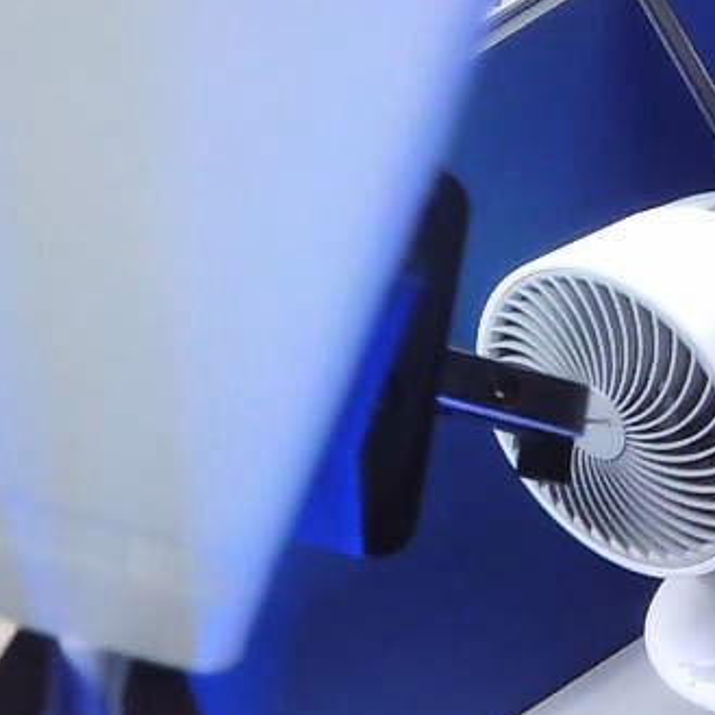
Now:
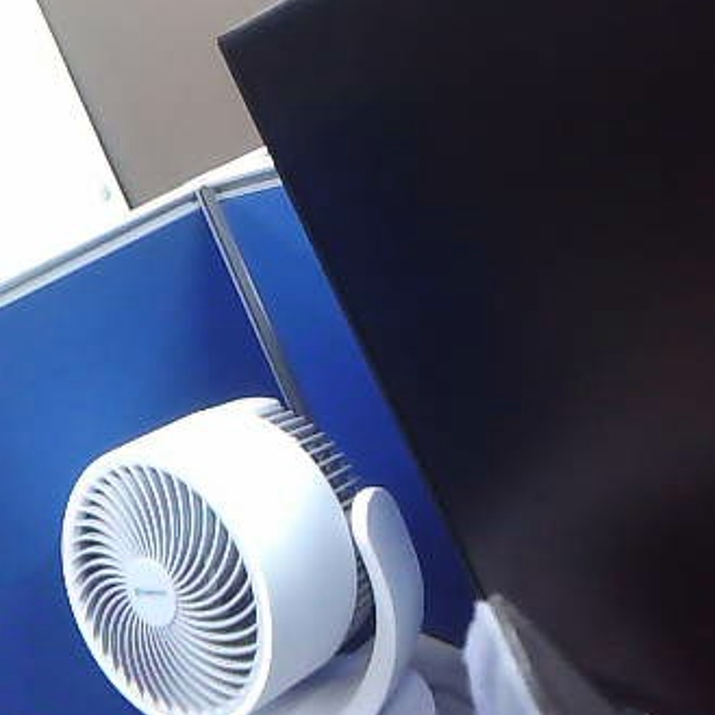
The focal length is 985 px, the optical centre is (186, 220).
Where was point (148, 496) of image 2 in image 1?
[579, 313]
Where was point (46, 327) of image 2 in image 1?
hidden
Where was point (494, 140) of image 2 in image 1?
out of view
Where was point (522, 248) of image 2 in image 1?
out of view
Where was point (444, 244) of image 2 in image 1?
out of view
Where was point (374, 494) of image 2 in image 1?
out of view
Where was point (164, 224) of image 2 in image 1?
out of view
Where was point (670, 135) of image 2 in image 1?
out of view
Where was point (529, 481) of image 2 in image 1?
out of view
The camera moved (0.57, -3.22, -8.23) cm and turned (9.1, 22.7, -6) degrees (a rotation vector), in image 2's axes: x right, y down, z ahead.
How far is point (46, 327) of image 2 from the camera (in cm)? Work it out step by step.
Match in image 1: hidden, so can't triangulate
Depth by eye ~ 82.8 cm
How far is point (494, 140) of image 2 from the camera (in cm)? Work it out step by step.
Match in image 1: out of view, so can't triangulate
Depth by eye ~ 35.7 cm
